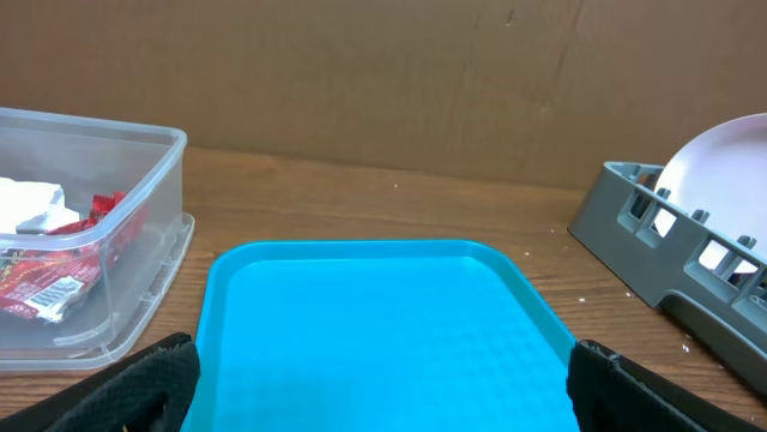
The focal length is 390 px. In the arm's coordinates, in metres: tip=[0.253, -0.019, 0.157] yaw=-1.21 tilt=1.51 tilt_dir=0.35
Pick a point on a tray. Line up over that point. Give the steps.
Tray: pixel (398, 335)
Going straight down, the gripper lands: below the image
Offset right in the image: about 0.040 m
Offset up in the image: about 0.166 m
Image right, in the arm's axes = (cos(yaw), sin(yaw)) = (cos(-1.21), sin(-1.21)) = (0.353, -0.936)
Image up, in the arm's axes = (-sin(yaw), cos(yaw)) = (0.936, 0.353)
Move = offset right * image right + offset up * image up = 0.040 * (0.353, -0.936) + 0.166 * (0.936, 0.353) = (0.169, 0.021) m
New position = tip + move = (0.253, -0.019) + (0.169, 0.021) = (0.422, 0.002) m
Distance to move = sqrt(0.169^2 + 0.021^2) = 0.170 m
Lined up before moving (within 0.02 m)? 0.170 >= 0.02, so no
